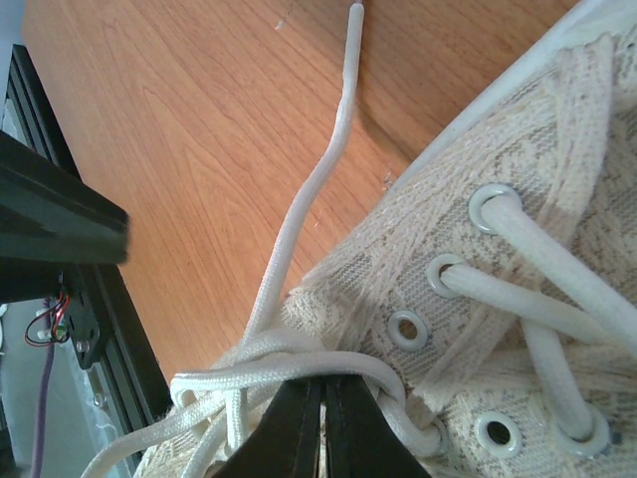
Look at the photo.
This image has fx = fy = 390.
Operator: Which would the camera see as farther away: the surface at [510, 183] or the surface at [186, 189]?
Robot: It's the surface at [186, 189].
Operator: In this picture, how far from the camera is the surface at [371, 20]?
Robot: Depth: 140 mm.
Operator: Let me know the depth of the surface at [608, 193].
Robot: It's about 72 mm away.
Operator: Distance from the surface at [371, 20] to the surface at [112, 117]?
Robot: approx 227 mm
